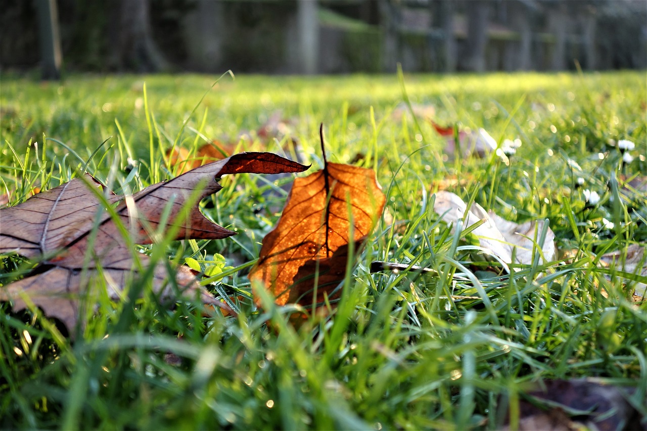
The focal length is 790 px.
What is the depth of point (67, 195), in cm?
40.4
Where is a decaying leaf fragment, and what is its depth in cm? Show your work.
Location: (318, 232)
Edge pixels: (275, 295), (363, 168)
Apparent size = sqrt((363 - 275)**2 + (295 - 168)**2) = 155 px
Actual size ~ 7.6 cm
Distance = focal length * actual size / apparent size = 790 * 7.6 / 155 = 38.7 cm
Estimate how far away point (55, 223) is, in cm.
38.3
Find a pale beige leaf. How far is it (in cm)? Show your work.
Location: (497, 230)
Edge pixels: (434, 203), (554, 256)
Apparent size = sqrt((554 - 434)**2 + (256 - 203)**2) = 131 px
Actual size ~ 7.8 cm
Distance = focal length * actual size / apparent size = 790 * 7.8 / 131 = 47.0 cm
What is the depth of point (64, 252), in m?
0.360
